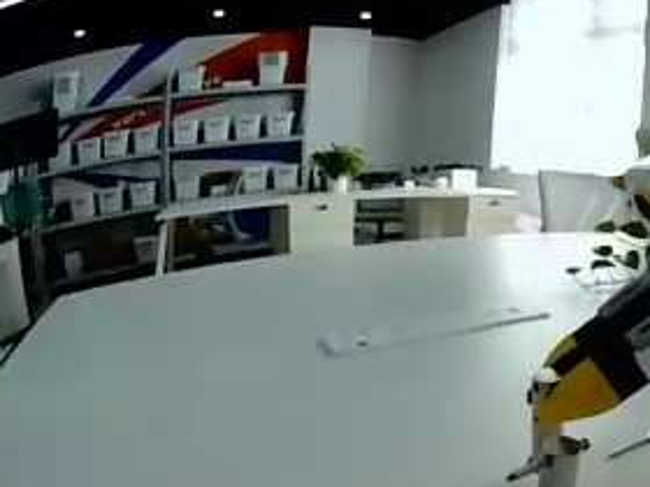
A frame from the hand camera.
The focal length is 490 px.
Input: Looking at this photo, is the loose cotter pin located at (632,444) or point (442,158) farther from where the picture was taken?
Output: point (442,158)
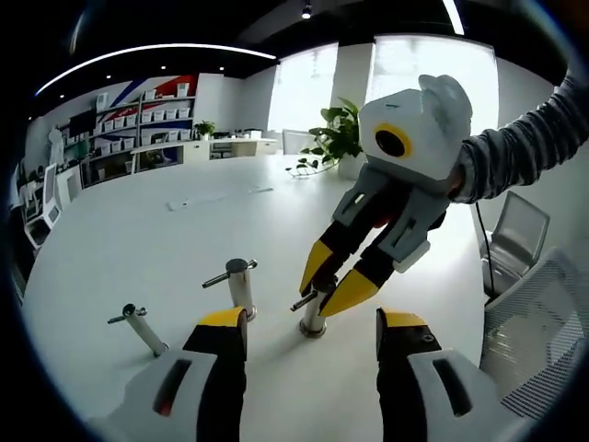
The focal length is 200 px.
Input: Looking at this photo, is point (206,157) or point (464,164) farther from where the picture was taken?
Output: point (206,157)
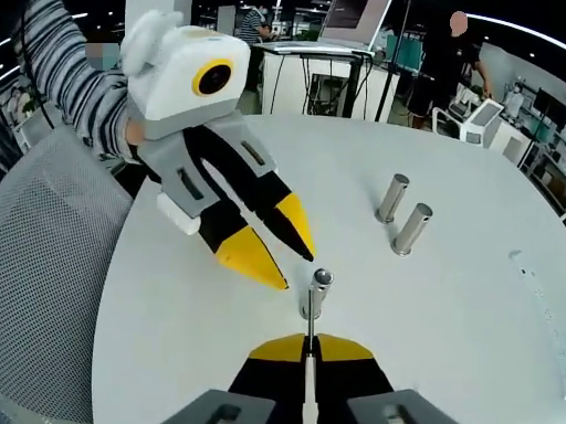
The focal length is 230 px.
Input: Looking at this photo, is the lone metal pin located at (318,282) or point (343,253) farther from where the picture was taken?
Output: point (343,253)
